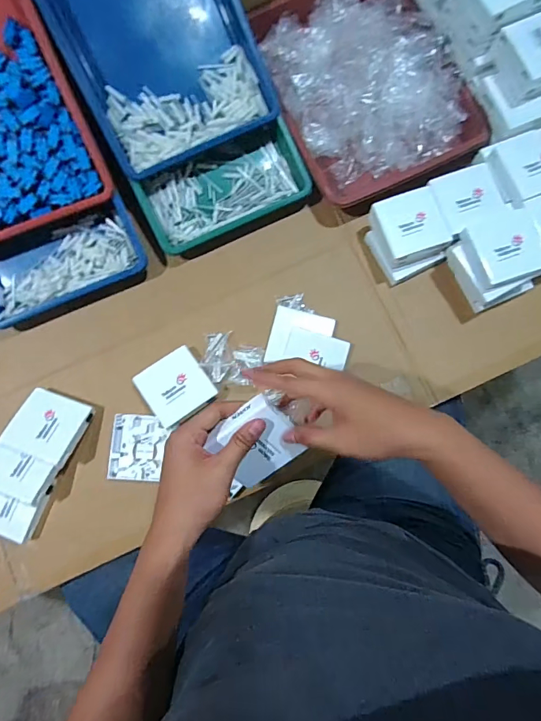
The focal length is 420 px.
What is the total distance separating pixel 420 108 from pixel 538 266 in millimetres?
288

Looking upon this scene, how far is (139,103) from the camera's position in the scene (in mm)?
575

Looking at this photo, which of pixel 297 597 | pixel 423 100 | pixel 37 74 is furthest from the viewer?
pixel 423 100

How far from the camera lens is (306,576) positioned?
365mm

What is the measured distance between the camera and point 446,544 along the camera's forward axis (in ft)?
1.726

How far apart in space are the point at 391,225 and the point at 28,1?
53.4cm

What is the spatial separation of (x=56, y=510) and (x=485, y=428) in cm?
121.5

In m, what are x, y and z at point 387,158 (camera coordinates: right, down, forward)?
(0.178, -0.309, 0.625)

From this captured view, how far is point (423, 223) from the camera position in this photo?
56.0 cm

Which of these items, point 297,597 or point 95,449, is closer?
point 297,597

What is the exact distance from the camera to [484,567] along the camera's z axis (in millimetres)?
531

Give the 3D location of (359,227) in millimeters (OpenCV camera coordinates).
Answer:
(133, -200, 618)

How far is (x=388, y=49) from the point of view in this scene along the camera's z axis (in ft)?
1.899

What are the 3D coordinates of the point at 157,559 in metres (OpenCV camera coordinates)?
(-0.099, 0.174, 0.374)

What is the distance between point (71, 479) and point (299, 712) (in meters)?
0.458

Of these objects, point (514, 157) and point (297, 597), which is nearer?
point (297, 597)

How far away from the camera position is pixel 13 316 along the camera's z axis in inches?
22.87

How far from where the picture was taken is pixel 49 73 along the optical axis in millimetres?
532

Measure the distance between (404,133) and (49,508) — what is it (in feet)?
2.410

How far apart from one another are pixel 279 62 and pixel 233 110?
5.62 inches

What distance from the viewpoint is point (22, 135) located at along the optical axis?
1.821 feet

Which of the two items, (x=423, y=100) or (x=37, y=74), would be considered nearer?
(x=37, y=74)

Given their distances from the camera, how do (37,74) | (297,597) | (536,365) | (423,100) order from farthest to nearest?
(536,365), (423,100), (37,74), (297,597)
